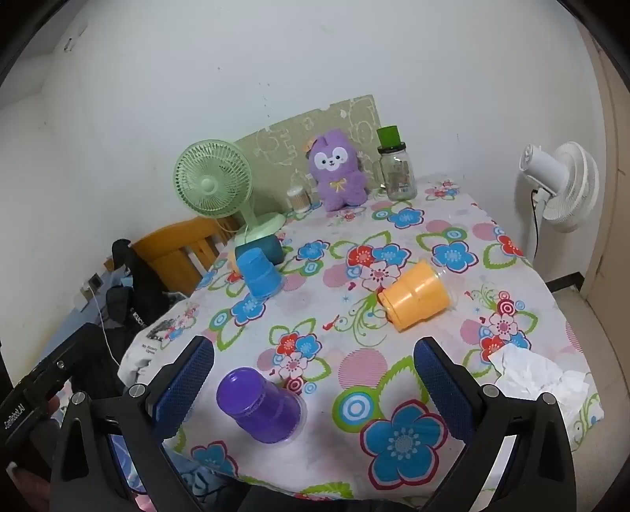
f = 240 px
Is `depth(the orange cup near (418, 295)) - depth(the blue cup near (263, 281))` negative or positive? negative
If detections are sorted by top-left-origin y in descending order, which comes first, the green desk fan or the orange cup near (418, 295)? the orange cup
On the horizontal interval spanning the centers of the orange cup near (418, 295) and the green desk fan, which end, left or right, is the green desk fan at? left
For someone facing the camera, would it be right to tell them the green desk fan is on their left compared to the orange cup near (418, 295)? no
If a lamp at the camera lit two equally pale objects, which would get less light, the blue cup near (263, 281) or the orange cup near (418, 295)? the blue cup
